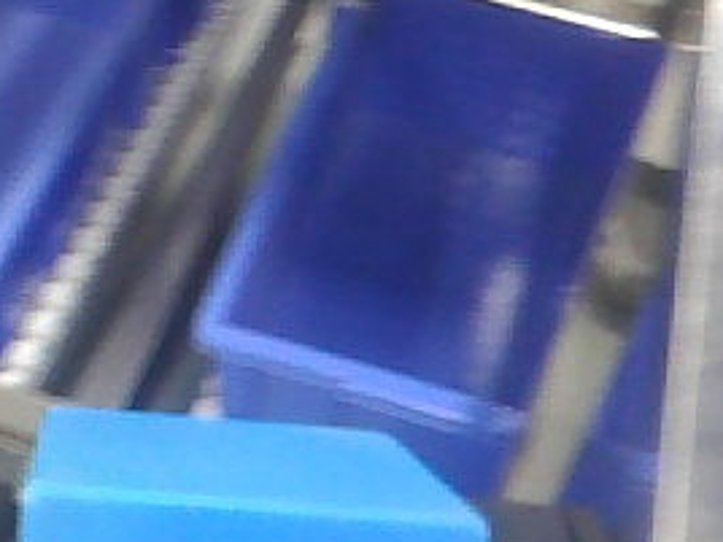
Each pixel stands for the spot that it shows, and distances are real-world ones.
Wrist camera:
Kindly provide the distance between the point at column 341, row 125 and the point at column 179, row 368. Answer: Roughly 0.285 metres in a straight line.
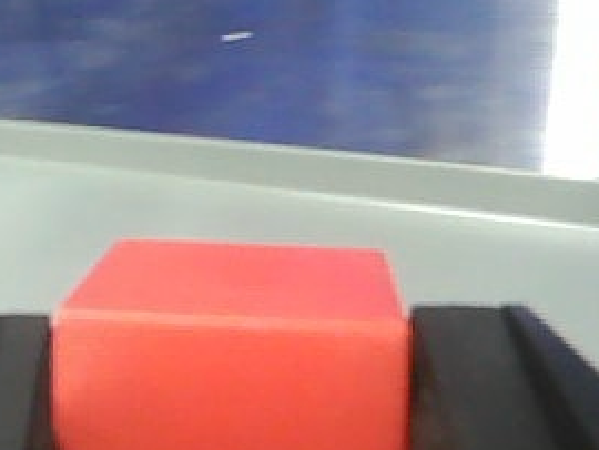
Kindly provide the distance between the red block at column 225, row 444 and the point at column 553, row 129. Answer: Roughly 0.341 metres in a straight line.
